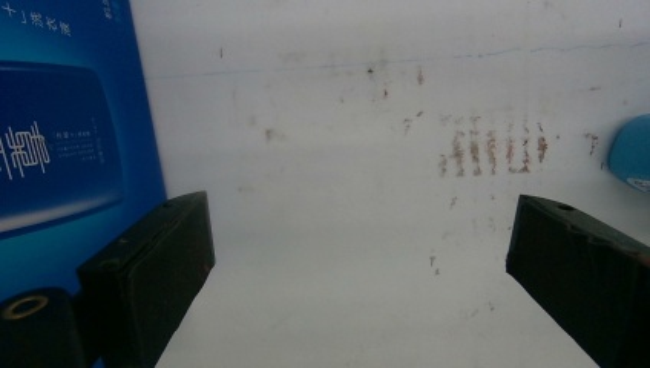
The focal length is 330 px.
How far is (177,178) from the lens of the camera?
227 mm

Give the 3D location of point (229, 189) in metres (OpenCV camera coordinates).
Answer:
(-0.066, 0.003, 0.228)

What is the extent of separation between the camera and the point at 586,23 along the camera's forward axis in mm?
203

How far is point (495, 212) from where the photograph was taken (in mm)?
230

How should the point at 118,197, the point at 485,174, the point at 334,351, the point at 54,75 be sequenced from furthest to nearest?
the point at 334,351, the point at 485,174, the point at 118,197, the point at 54,75

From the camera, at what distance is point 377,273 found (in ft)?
0.789

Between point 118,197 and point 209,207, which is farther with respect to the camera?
point 209,207

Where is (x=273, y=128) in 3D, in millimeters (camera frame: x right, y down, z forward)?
(-34, -37, 219)

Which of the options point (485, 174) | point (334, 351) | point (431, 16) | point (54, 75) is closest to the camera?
point (54, 75)

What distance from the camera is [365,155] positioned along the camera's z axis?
0.222 m

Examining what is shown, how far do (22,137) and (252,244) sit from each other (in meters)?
0.143

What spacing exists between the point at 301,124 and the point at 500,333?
0.215 metres

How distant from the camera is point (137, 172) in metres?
0.193

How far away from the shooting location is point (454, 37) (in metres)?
0.206

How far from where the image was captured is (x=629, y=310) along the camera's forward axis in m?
0.061

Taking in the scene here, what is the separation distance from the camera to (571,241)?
0.073m

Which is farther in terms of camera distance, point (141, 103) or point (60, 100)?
point (141, 103)

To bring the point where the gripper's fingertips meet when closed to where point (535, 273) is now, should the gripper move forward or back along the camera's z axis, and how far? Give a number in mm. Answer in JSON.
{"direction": "back", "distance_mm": 29}

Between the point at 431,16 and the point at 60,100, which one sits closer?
the point at 60,100

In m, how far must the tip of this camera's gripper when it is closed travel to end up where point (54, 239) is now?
0.122

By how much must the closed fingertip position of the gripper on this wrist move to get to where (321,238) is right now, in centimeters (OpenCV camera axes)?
(-1.3, 3.1, 12.2)

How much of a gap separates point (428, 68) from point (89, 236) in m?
0.208

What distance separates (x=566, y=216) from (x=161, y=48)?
0.746 ft

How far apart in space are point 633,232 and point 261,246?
262mm

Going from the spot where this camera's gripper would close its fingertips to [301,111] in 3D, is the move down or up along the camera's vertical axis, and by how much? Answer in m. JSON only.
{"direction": "up", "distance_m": 0.055}

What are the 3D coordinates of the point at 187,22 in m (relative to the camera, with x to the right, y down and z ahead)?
(-0.086, -0.101, 0.206)

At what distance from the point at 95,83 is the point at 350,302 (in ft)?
0.682
